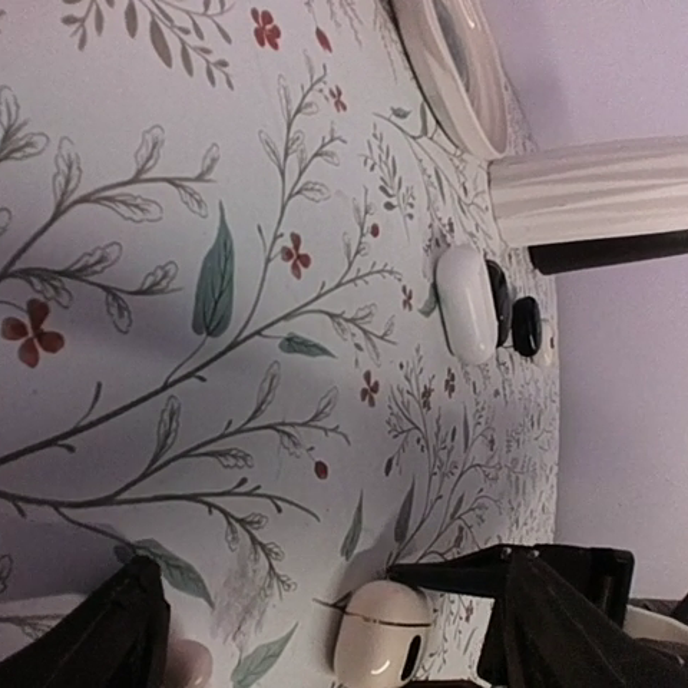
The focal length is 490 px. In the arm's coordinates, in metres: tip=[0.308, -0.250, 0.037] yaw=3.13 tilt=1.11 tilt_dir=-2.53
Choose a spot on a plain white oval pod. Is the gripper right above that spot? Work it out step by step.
Plain white oval pod: pixel (462, 278)
Where the gripper would land: (212, 552)
Gap right in the picture: about 0.150 m
Gap up in the picture: about 0.096 m
Picture right, in the arm's axes = (cos(yaw), sin(yaw)) = (cos(3.13), sin(3.13)) = (-1.000, 0.012)
Picture up, in the arm's axes = (-sin(yaw), cos(yaw)) = (-0.012, -1.000)
Move = gap right * picture right + gap up * picture up = 0.150 * (-1.000, 0.012) + 0.096 * (-0.012, -1.000) = (-0.151, -0.094) m
Target = tip + move = (0.308, -0.250) + (-0.151, -0.094) = (0.157, -0.344) m
Distance to move = sqrt((-0.151)^2 + (-0.094)^2) = 0.178 m
Lined up (within 0.02 m)? 0.178 >= 0.02, so no
